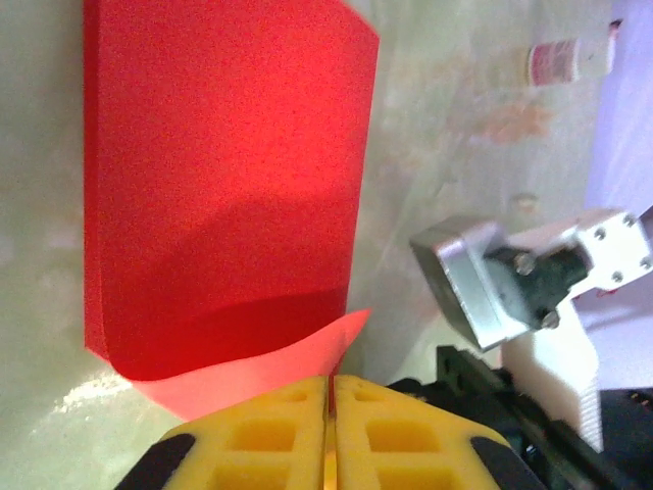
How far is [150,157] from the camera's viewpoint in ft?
0.330

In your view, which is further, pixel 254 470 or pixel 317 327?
pixel 317 327

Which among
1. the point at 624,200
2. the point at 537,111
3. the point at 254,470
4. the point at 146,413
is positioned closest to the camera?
the point at 254,470

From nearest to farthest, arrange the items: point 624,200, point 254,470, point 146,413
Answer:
point 254,470 → point 146,413 → point 624,200

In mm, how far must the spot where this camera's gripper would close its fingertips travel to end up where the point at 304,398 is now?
18

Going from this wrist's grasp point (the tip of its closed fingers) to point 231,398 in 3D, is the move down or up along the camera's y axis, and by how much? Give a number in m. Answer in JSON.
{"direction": "down", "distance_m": 0.020}

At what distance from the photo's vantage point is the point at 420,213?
20.9cm

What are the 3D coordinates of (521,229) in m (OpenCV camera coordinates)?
(0.170, -0.013, 0.347)

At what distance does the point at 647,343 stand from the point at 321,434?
0.676 metres

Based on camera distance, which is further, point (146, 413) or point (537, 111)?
point (537, 111)

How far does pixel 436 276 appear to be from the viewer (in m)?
0.145

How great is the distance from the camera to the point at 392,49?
0.563 feet

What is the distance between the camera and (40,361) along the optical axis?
0.291ft

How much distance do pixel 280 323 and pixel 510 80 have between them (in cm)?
24.8

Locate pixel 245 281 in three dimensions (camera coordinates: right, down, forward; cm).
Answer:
(-2.6, 1.2, 12.8)

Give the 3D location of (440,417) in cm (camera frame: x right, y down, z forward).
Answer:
(2.0, 3.0, 7.0)

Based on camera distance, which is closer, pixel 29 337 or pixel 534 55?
pixel 29 337

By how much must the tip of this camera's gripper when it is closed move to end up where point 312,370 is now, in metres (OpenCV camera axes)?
(-0.007, 0.019, 0.062)

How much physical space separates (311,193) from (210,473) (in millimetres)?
103

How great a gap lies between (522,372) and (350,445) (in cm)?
11.2

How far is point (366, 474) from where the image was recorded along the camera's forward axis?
5.5cm

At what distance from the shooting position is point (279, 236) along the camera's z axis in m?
0.136

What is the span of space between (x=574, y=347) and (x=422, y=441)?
80mm

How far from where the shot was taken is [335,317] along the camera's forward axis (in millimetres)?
165

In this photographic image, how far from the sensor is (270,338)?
139mm

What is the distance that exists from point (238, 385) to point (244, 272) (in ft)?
0.122

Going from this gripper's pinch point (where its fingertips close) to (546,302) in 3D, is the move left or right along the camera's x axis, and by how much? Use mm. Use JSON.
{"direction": "right", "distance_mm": 64}
